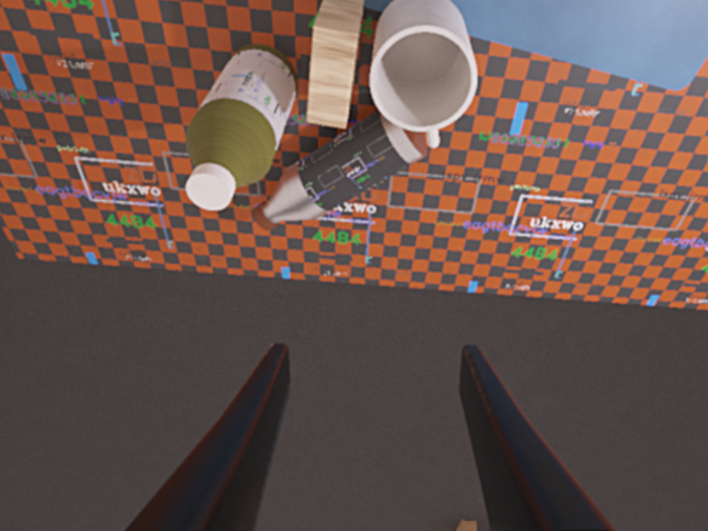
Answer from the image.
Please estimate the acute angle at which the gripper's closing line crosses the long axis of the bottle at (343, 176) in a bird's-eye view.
36°.

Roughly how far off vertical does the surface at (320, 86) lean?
90°.

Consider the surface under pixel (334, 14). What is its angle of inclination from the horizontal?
90°.

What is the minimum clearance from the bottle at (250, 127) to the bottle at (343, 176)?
4 centimetres.

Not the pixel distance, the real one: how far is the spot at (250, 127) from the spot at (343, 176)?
13 centimetres.

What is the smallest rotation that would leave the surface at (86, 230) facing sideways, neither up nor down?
90°.

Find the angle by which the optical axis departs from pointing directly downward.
42°.

